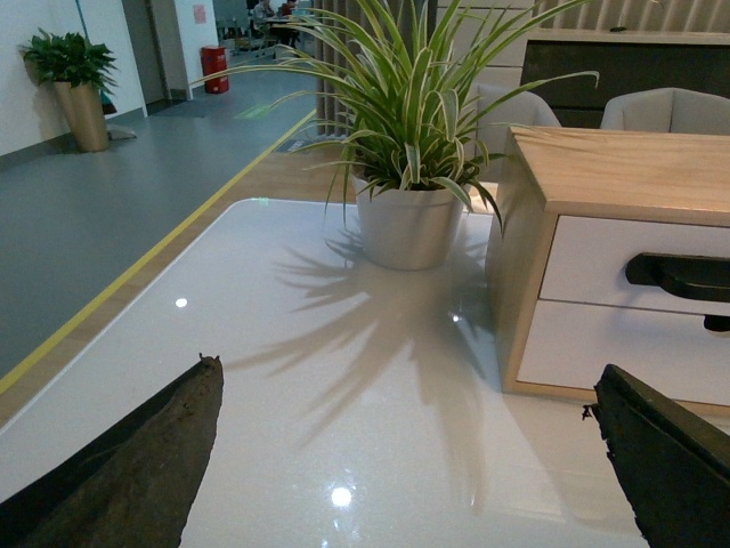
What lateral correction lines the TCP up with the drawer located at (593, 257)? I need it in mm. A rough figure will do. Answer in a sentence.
To line the gripper up with the drawer located at (593, 257), it needs to move 179 millimetres to the right.

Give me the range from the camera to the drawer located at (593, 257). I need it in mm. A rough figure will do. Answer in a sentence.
The distance between the lens and the drawer located at (593, 257) is 371 millimetres.

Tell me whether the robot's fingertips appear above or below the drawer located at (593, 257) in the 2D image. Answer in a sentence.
The robot's fingertips appear below the drawer located at (593, 257) in the 2D image.

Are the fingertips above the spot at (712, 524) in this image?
Yes.

